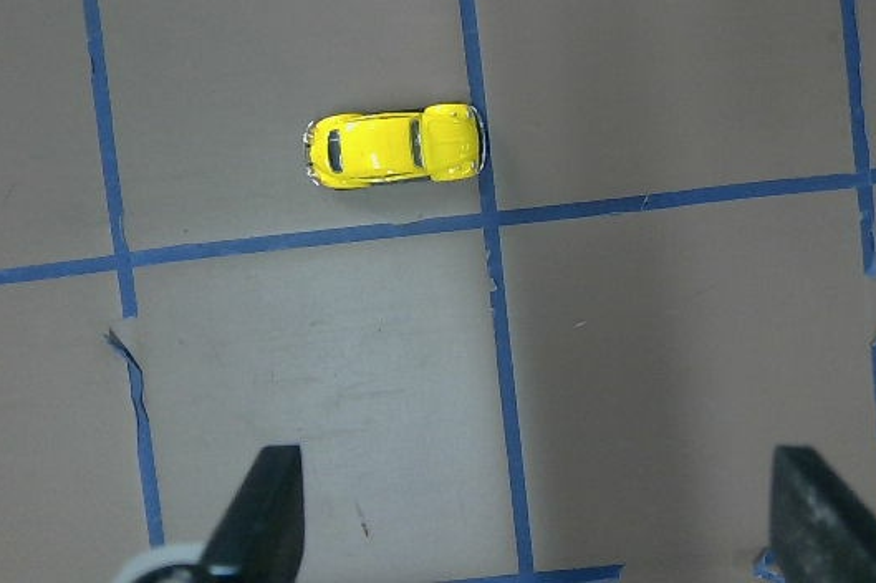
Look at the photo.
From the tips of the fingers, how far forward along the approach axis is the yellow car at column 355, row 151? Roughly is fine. 12 inches or so.
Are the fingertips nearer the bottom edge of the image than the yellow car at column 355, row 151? Yes.
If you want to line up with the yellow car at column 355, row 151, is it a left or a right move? Pretty sure it's left.
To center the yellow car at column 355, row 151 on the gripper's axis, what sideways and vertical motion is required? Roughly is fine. Move the gripper 3 inches to the left and 2 inches up.
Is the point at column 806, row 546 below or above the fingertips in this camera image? The point at column 806, row 546 appears below the fingertips in the camera image.
